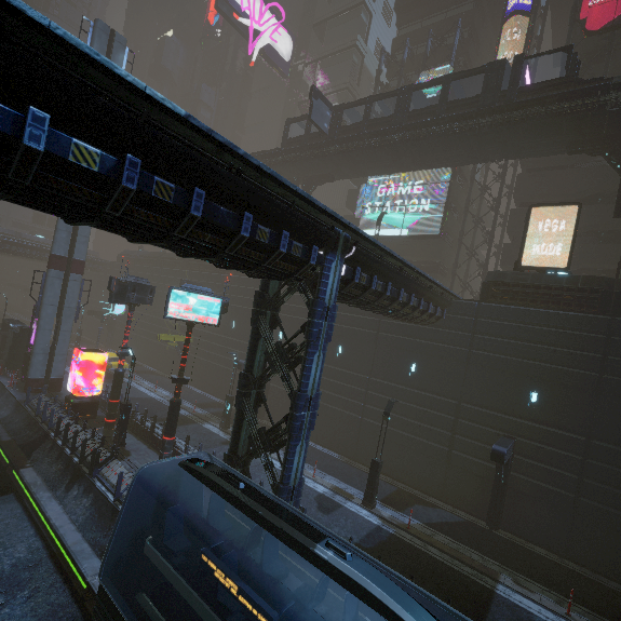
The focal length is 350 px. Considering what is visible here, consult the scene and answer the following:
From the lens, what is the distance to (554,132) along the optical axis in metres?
21.7

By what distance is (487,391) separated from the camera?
1955 cm

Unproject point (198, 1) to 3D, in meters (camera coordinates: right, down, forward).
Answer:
(-23.36, -64.14, 74.09)

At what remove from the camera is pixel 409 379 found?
22.3 meters

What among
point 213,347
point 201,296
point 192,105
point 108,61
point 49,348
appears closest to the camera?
point 108,61

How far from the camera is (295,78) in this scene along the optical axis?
180ft

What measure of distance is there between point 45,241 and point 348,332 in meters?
58.5

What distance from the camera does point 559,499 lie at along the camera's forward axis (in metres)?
16.8

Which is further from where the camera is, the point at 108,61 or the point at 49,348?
the point at 49,348

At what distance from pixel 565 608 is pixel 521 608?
2.12 m

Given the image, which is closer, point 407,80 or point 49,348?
point 49,348

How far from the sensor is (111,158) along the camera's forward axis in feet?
19.2

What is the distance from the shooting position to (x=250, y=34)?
49.4 meters

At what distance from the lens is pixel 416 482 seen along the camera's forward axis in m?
21.1

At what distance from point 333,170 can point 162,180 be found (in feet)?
93.9

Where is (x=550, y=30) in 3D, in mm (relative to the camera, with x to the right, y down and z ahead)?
(49490, -57566, 73554)

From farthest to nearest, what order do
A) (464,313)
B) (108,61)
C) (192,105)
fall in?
(192,105) > (464,313) > (108,61)

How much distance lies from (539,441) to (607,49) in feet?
95.8

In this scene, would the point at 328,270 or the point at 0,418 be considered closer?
the point at 328,270

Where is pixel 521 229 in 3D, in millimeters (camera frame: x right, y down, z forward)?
(17604, -6716, 29201)

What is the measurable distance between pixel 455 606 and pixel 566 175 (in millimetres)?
30513

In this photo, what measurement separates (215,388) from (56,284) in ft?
51.5

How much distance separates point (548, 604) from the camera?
13.0 m
